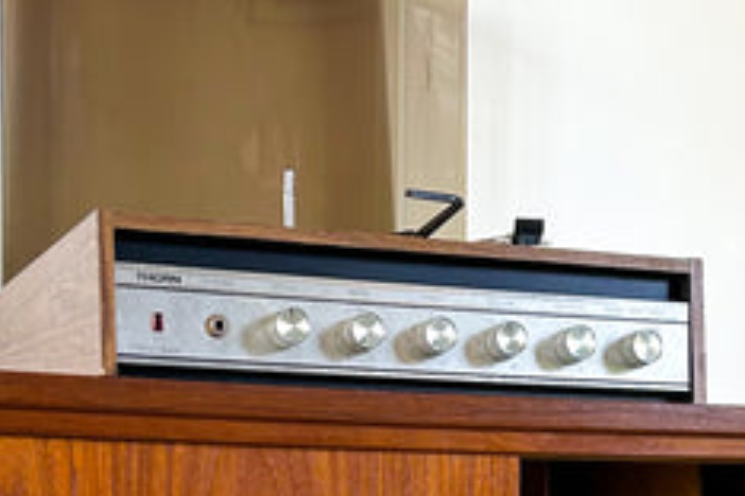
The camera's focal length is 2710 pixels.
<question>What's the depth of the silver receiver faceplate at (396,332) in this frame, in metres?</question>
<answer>It's roughly 1.901 m from the lens.</answer>
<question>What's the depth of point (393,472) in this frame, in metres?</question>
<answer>It's roughly 1.832 m from the lens.</answer>
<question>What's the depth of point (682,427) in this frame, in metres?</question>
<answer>It's roughly 1.904 m from the lens.</answer>
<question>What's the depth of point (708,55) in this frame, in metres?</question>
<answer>It's roughly 2.479 m from the lens.</answer>
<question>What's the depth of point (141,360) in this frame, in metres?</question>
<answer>It's roughly 1.827 m from the lens.</answer>
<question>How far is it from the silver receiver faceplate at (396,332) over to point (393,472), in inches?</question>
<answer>I'd say 4.9 in.</answer>
